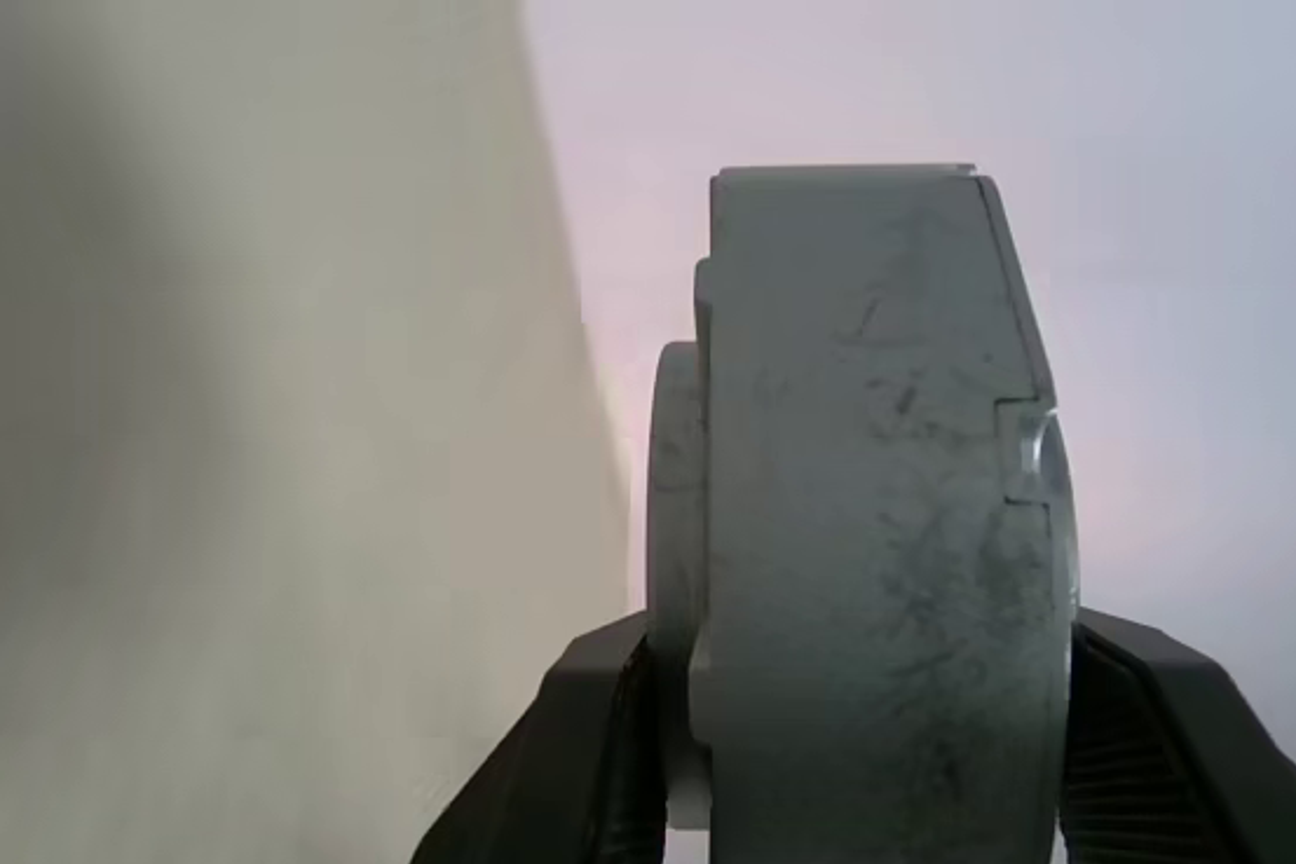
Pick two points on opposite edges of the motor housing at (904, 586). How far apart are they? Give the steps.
Actual span ≈ 3.1 cm
Endpoints: (706, 586), (1076, 586)
Span in pixels = 1076 - 706 = 370 px
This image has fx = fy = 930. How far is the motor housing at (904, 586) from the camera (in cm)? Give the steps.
Depth = focal length × actual span / span in pixels = 930 × 3.1 / 370 = 7.8 cm
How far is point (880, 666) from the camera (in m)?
0.077
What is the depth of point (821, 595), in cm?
7.7
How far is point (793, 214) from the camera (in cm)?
9.7
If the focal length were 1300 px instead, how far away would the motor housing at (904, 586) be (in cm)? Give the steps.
Depth = focal length × actual span / span in pixels = 1300 × 3.1 / 370 = 10.9 cm
